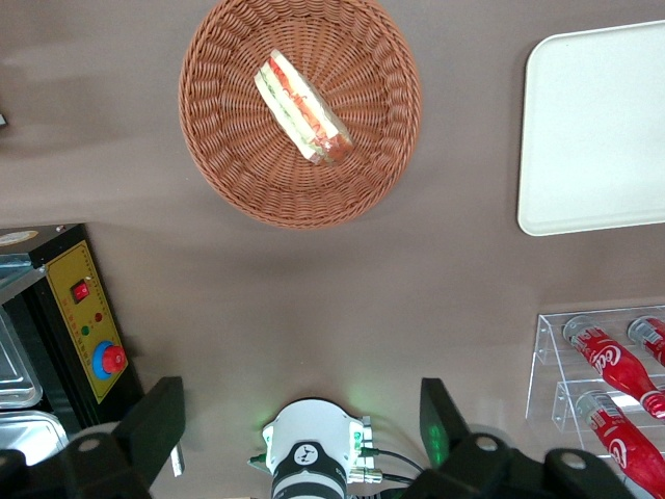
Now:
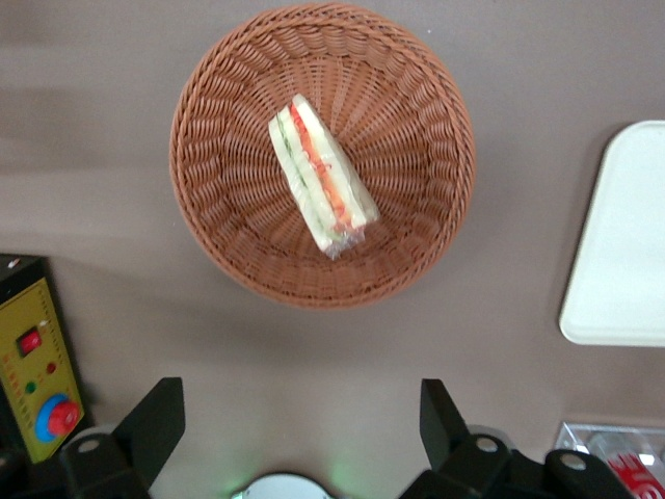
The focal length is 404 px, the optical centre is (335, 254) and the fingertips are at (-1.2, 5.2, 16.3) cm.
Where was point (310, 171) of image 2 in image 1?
[290, 103]
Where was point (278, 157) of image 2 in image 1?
[265, 101]
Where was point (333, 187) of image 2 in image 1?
[309, 111]
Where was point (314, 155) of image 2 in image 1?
[292, 91]
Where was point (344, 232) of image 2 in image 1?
[322, 141]
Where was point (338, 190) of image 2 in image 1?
[313, 113]
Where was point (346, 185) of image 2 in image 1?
[319, 108]
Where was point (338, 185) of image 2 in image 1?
[313, 109]
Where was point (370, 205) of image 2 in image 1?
[342, 128]
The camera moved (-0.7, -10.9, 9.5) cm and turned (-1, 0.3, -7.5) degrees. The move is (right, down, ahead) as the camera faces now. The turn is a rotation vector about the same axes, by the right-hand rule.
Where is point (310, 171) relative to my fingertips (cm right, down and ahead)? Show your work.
Match in image 1: (290, 103)
Lens distortion: small
Without the rotation = (290, 103) rotated by (1, -0.3, 7.5) degrees = (308, 90)
Disparity in y = 90 - 171 = -81 px
Pixels from centre = 90 - 254 = -164 px
Depth = (focal length · move down - pixels from centre · move ahead) / disparity = (404 · (-10.9) - (-164) · 9.5) / (-81) = (-4403.6 - (-1558)) / (-81) = -2845.6 / (-81) = 35.1 cm
Right of the camera = (x - centre x) · depth / focal length = (310 - 335) · 35.1 / 404 = -2.2 cm
Down from the camera = (y - centre y) · depth / focal length = (171 - 254) · 35.1 / 404 = -7.2 cm
From the fingertips = (right, down, depth) - fingertips = (-2.2, -7.2, 35.1) - (-1.2, 5.2, 16.3) = (-1.0, -12.4, 18.8) cm
Between the fingers? no
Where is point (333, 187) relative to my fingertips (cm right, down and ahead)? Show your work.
Match in image 1: (309, 111)
Lens distortion: small
Without the rotation = (309, 111) rotated by (1, -0.3, 7.5) degrees = (326, 101)
Disparity in y = 101 - 187 = -86 px
Pixels from centre = 101 - 254 = -153 px
Depth = (focal length · move down - pixels from centre · move ahead) / disparity = (404 · (-10.9) - (-153) · 9.5) / (-86) = (-4403.6 - (-1453.5)) / (-86) = -2950.1 / (-86) = 34.3 cm
Right of the camera = (x - centre x) · depth / focal length = (333 - 335) · 34.3 / 404 = -0.2 cm
Down from the camera = (y - centre y) · depth / focal length = (187 - 254) · 34.3 / 404 = -5.7 cm
From the fingertips = (right, down, depth) - fingertips = (-0.2, -5.7, 34.3) - (-1.2, 5.2, 16.3) = (1.0, -10.9, 18.0) cm
Between the fingers? no
